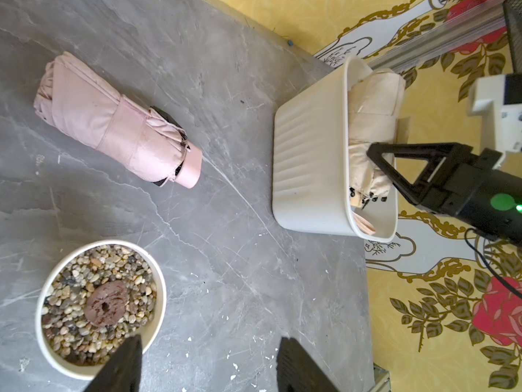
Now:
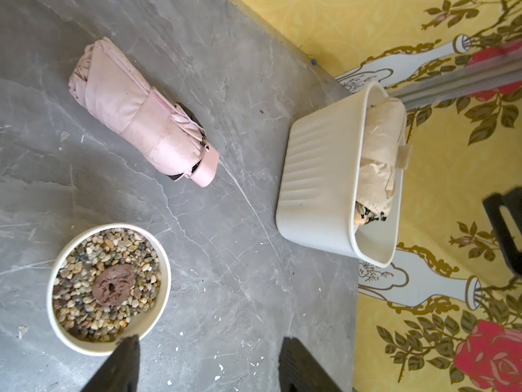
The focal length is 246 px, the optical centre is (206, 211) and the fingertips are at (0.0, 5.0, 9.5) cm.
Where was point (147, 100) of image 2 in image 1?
[118, 109]
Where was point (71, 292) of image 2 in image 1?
[63, 319]
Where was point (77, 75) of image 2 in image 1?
[41, 95]
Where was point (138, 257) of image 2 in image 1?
[129, 271]
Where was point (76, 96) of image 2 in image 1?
[43, 117]
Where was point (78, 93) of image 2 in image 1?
[45, 114]
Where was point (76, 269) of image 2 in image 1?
[64, 295]
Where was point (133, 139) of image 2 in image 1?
[110, 151]
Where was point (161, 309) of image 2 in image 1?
[160, 320]
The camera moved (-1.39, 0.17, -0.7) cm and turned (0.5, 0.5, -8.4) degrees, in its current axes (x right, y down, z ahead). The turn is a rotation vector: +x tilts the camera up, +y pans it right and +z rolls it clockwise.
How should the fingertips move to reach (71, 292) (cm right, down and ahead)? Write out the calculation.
Same point in image 1: (63, 319)
Lens distortion: small
Without the rotation = (63, 319) rotated by (-0.5, -0.5, 8.4) degrees = (45, 300)
Disparity in x = 45 − 71 = -26 px
Pixels from centre = 45 − 206 = -161 px
Depth = (focal length × move right − pixels from centre × move ahead) ÷ disparity = (246 × (-1.39) − (-161) × (-0.7)) ÷ (-26) = (-341.94 − 112.7) ÷ (-26) = -454.64 ÷ (-26) = 17.5 cm
Right of the camera ≈ -9.6 cm
Down from the camera ≈ 5.4 cm
From the fingertips = (right, down, depth) − fingertips = (-9.6, 5.4, 17.5) − (0.0, 5.0, 9.5) = (-9.6, 0.4, 8.0) cm
Between the fingers? no
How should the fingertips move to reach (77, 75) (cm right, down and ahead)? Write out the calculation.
Same point in image 1: (41, 95)
Lens distortion: small
Without the rotation = (41, 95) rotated by (-0.5, -0.5, 8.4) degrees = (57, 74)
Disparity in x = 57 − 77 = -20 px
Pixels from centre = 57 − 206 = -149 px
Depth = (focal length × move right − pixels from centre × move ahead) ÷ disparity = (246 × (-1.39) − (-149) × (-0.7)) ÷ (-20) = (-341.94 − 104.3) ÷ (-20) = -446.24 ÷ (-20) = 22.3 cm
Right of the camera ≈ -11.8 cm
Down from the camera ≈ -11.6 cm
From the fingertips = (right, down, depth) − fingertips = (-11.8, -11.6, 22.3) − (0.0, 5.0, 9.5) = (-11.8, -16.6, 12.8) cm
Between the fingers? no
